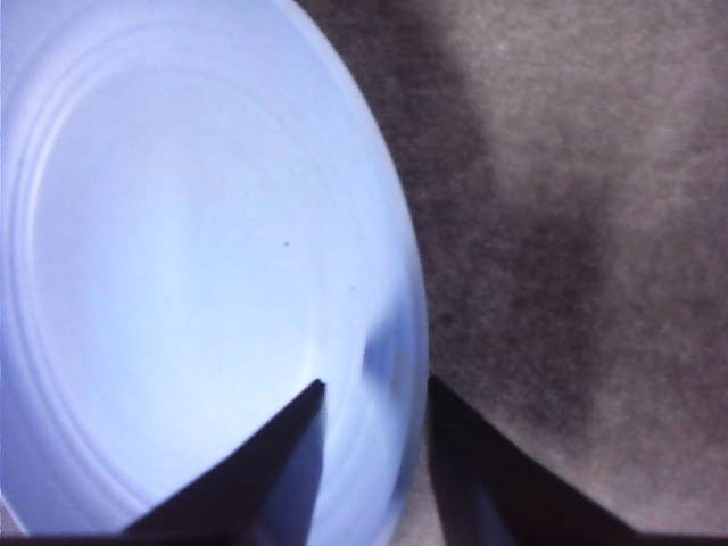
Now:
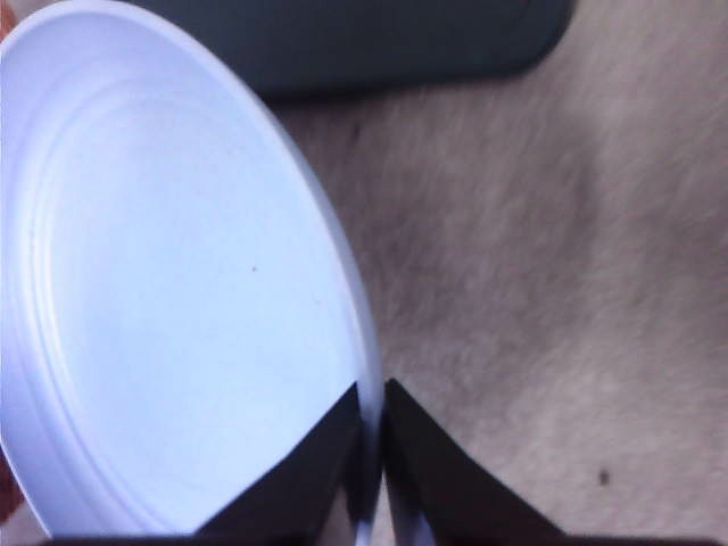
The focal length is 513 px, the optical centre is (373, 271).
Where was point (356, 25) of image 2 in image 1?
out of view
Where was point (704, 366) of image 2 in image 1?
out of view
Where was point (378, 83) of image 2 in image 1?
out of view
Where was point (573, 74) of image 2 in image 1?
out of view
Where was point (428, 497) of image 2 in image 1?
on the gripper
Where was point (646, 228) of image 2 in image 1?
out of view
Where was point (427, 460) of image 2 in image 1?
on the gripper
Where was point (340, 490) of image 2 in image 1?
on the gripper
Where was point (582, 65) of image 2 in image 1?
out of view
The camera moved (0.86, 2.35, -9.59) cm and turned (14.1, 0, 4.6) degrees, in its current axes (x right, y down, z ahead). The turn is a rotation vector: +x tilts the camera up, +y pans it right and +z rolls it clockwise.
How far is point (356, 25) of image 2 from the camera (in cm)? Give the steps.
Match in image 1: out of view, so can't triangulate
Depth ≈ 22.3 cm
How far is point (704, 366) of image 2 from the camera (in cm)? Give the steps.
Match in image 1: out of view, so can't triangulate
Depth ≈ 16.5 cm
